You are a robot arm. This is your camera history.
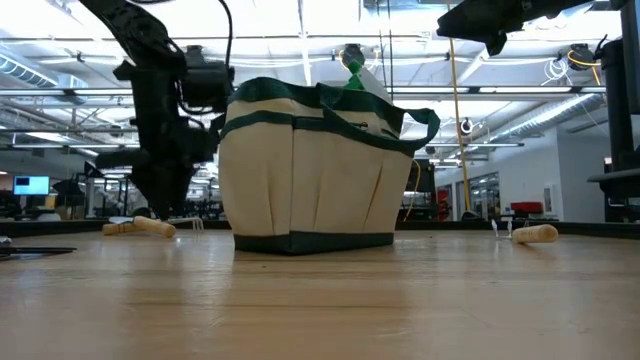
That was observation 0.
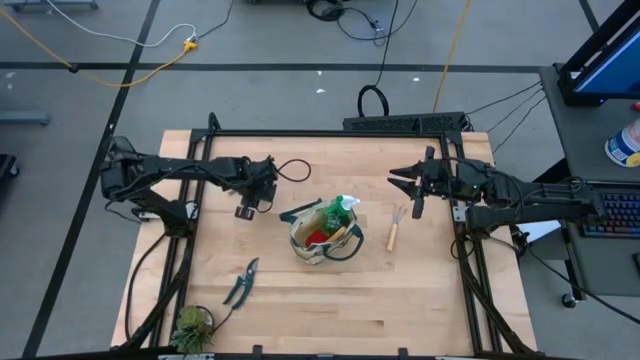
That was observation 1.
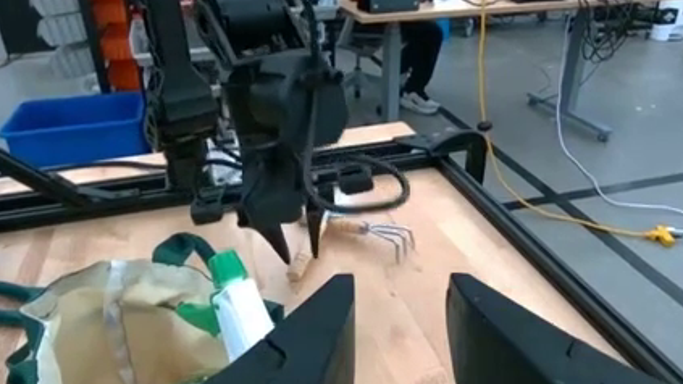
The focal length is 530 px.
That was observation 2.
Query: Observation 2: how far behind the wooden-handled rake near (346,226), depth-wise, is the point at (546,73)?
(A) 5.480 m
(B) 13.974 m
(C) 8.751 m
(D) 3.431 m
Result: (D)
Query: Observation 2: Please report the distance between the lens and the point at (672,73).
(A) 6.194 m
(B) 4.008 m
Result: (B)
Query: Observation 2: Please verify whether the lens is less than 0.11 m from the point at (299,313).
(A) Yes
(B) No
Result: (A)
